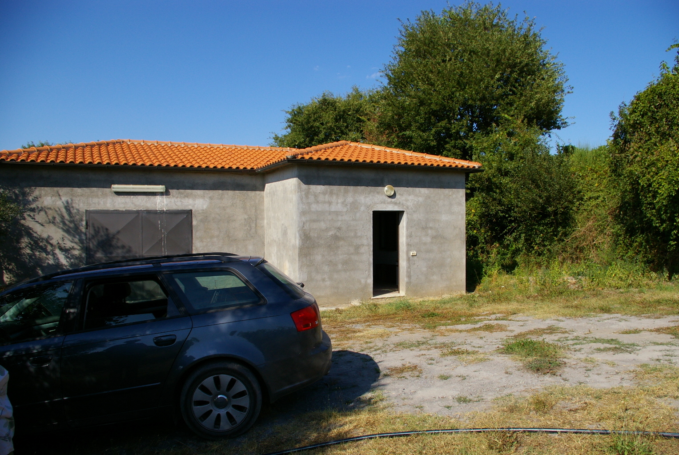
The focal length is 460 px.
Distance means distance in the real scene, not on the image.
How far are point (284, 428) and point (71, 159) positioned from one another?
1031cm

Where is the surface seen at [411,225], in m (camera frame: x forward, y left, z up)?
(12.48, -1.94, 0.05)

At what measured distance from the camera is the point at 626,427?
12.5 ft

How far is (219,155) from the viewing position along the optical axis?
14000 millimetres

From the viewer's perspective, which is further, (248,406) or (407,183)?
(407,183)

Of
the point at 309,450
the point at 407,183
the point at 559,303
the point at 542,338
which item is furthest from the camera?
the point at 407,183

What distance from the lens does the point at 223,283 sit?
4.28m

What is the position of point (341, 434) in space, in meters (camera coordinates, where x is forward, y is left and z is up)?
(3.96, -0.02, -1.76)

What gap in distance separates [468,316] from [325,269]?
3.69 metres

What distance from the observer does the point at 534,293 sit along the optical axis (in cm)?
1196

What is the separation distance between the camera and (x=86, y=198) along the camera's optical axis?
11664 millimetres

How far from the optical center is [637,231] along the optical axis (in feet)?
45.8

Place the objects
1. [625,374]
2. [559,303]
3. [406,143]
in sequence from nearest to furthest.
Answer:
[625,374] → [559,303] → [406,143]

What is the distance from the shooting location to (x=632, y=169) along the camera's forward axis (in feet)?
42.6

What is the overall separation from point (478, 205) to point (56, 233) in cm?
1351

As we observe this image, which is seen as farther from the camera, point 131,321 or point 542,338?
point 542,338

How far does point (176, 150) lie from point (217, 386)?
37.7 ft

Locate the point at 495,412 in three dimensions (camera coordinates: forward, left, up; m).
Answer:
(4.27, -1.43, -1.70)

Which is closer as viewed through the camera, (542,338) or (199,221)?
(542,338)

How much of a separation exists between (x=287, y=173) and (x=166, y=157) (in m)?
3.70

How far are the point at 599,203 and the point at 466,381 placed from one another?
12953 mm

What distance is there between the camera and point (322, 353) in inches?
176

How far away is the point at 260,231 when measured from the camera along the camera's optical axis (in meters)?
13.4
